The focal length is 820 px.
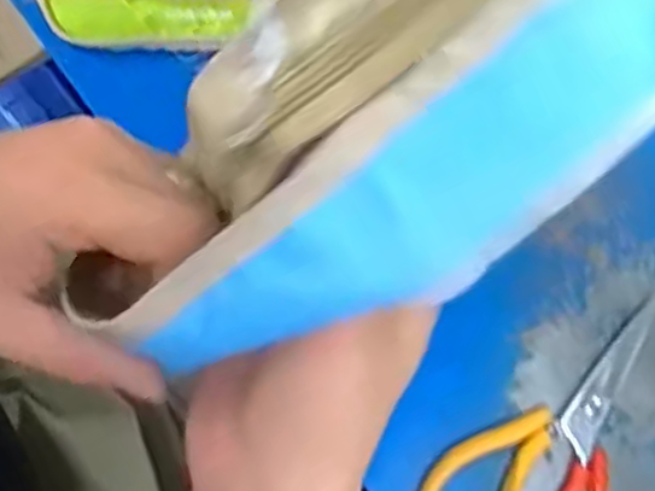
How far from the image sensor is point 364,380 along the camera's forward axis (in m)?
0.268

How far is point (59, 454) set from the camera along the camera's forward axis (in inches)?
19.59

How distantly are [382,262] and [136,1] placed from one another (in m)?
0.306

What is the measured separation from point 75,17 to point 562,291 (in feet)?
1.083

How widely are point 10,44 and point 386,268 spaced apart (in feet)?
1.237

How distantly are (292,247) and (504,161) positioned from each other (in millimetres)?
65

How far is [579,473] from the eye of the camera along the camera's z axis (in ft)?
1.499

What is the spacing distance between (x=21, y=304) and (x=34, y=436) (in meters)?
0.240

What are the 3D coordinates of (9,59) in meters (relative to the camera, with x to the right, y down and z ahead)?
(-0.199, -0.118, 0.516)

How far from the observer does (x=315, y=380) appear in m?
0.264

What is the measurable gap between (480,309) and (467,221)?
27.9 centimetres

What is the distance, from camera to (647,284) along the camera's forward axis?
47.0cm

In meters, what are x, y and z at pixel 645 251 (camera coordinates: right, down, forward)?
(0.186, 0.003, 0.473)

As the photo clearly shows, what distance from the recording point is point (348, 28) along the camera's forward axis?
0.945ft

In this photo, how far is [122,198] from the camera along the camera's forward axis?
0.276 metres

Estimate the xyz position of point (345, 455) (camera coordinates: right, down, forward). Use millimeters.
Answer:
(6, 64, 269)

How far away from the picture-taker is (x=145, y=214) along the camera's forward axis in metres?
0.277

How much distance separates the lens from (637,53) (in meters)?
0.219
